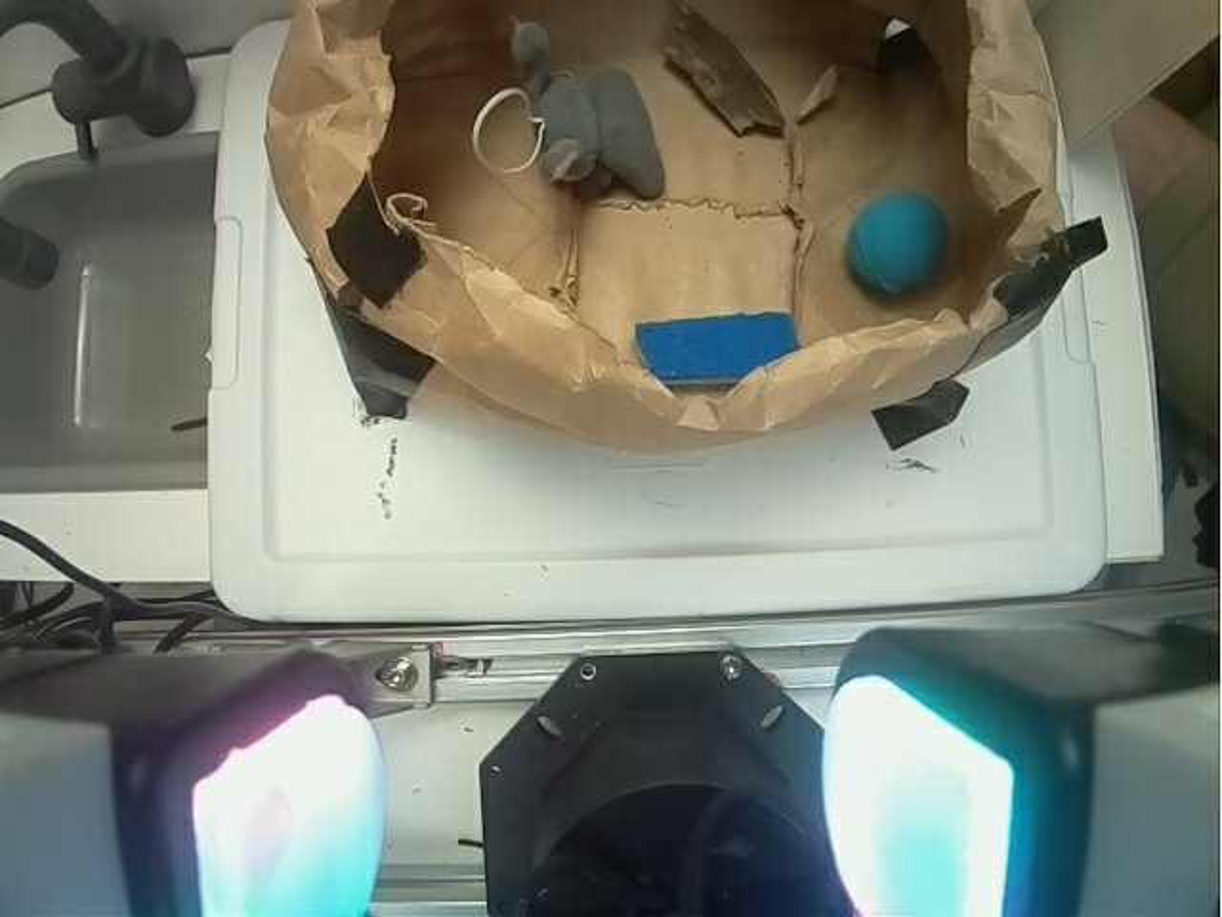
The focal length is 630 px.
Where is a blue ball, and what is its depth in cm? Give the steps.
Position in the image: (898, 239)
Opposite edges: (899, 195), (899, 293)
Size in the image = 293 - 195 = 98 px
Physical size ≈ 4.2 cm
Distance from the camera = focal length · physical size / size in the image = 630 · 4.2 / 98 = 27.0 cm
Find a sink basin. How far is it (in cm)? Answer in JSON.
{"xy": [104, 348], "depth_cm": 34.9}
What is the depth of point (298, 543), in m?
0.28
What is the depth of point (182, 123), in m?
0.31
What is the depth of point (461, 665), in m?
0.28
